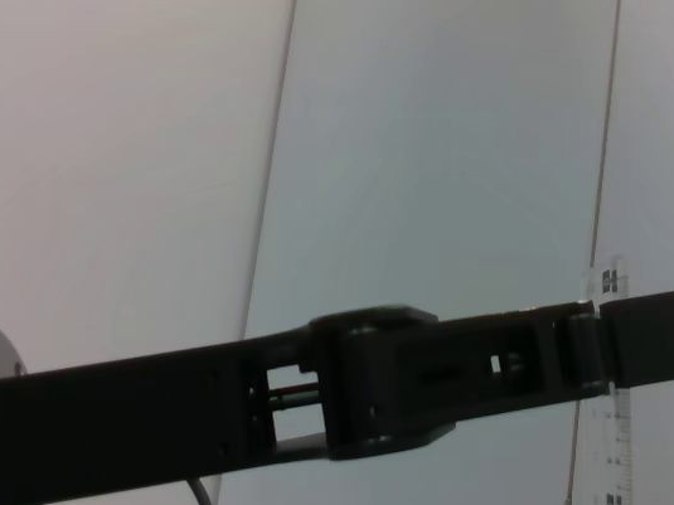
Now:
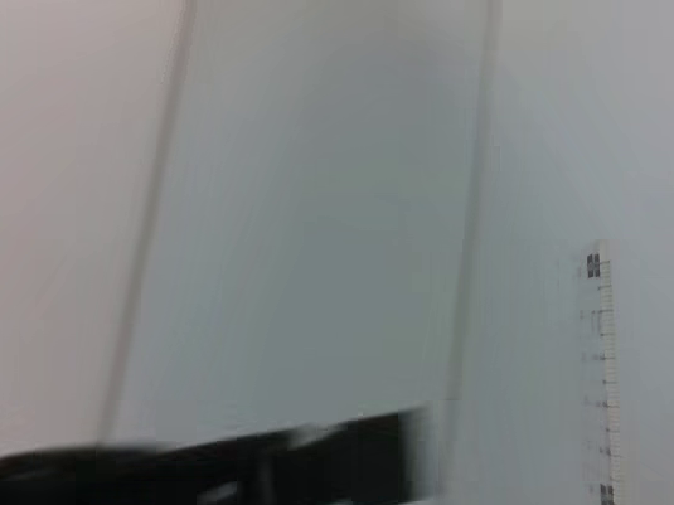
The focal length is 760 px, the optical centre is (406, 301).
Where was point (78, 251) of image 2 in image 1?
[212, 193]
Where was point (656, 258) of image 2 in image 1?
out of view
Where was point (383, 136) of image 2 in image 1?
[514, 69]
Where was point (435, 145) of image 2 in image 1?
[571, 76]
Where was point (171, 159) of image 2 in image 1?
[296, 102]
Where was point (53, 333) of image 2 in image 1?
[191, 271]
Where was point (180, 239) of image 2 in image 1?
[307, 181]
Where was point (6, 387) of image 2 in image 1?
[150, 322]
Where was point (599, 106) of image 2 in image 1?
out of view
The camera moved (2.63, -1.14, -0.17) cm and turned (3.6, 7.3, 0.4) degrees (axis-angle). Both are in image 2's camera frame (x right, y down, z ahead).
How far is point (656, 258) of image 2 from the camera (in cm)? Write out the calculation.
Match in image 1: out of view, so can't triangulate
Depth ≈ 48.0 cm
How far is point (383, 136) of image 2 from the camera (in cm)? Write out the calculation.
Match in image 1: (514, 69)
Lens distortion: small
Without the rotation = (514, 69) rotated by (-3.6, -7.3, -0.4) degrees = (414, 122)
Parallax in x = 414 − 383 = 31 px
Pixels from centre = 414 − 406 = 8 px
Depth = (focal length × move right − pixels from centre × move ahead) ÷ parallax = (760 × 2.63 − 8 × (-0.17)) ÷ 31 = (1998.8 − (-1.36)) ÷ 31 = 2000.16 ÷ 31 = 64.5 cm
